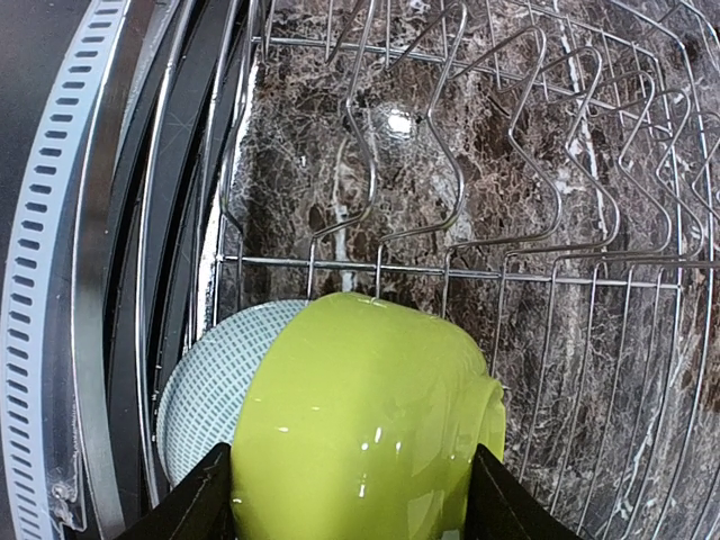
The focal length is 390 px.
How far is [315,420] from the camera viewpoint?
0.08 m

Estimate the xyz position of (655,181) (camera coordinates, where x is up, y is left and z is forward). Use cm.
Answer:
(6.6, -22.7, 21.9)

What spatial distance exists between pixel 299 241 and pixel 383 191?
0.162 ft

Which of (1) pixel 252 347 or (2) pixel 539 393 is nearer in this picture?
(1) pixel 252 347

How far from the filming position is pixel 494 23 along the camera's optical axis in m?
0.20

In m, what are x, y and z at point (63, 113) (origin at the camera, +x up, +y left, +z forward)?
(0.093, 0.169, 0.171)

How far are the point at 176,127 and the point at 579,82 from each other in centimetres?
25.8

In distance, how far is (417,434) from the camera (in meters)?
0.08

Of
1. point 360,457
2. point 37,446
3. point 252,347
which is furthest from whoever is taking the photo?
point 37,446

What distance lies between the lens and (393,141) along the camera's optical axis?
19.6cm

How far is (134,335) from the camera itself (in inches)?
7.08

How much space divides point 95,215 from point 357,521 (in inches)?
7.45

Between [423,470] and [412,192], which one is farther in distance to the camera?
[412,192]

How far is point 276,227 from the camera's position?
0.19 metres

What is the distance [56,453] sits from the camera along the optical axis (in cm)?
16.9

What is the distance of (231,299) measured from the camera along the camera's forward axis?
0.611 ft

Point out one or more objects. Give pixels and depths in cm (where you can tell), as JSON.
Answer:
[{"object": "silver wire dish rack", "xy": [450, 270]}, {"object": "lime-green bowl", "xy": [360, 433], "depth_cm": 8.2}, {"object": "slotted white rail", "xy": [45, 281], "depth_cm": 17.1}]

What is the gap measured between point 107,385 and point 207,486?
0.15 meters
